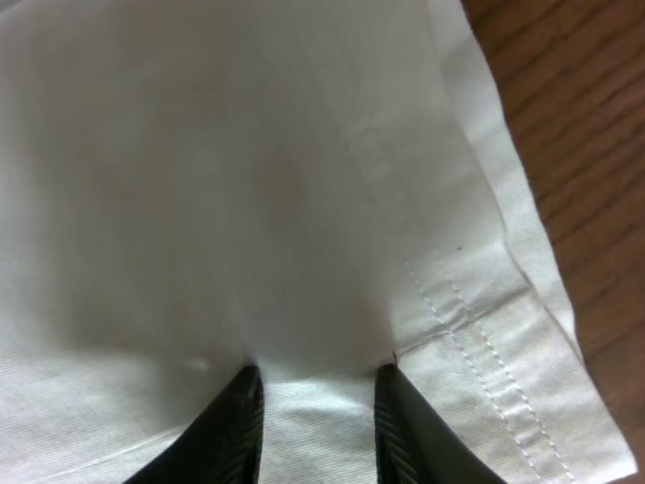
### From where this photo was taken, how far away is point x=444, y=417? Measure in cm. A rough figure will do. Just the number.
10

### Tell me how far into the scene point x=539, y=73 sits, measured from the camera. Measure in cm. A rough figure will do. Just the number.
8

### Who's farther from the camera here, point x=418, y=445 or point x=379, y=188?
point x=379, y=188

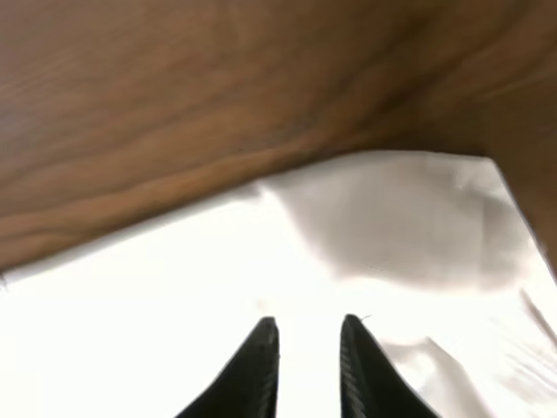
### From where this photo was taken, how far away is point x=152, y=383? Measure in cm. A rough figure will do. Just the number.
22

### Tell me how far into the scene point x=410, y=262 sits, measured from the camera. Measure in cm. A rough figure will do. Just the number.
18

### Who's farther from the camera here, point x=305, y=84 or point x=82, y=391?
point x=82, y=391

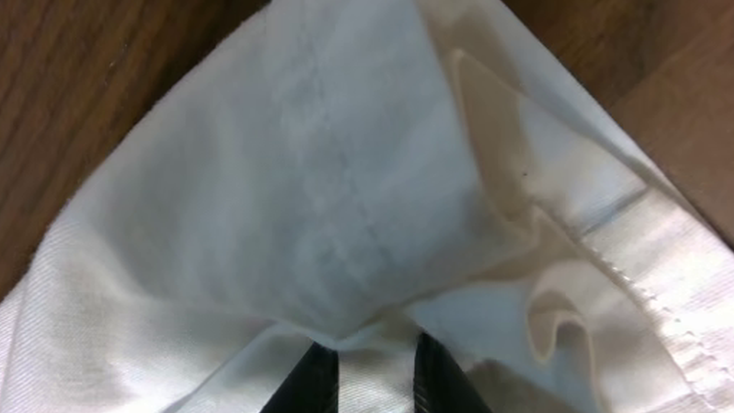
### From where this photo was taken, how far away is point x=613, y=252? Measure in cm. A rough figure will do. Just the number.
8

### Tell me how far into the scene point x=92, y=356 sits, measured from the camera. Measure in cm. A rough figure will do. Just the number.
11

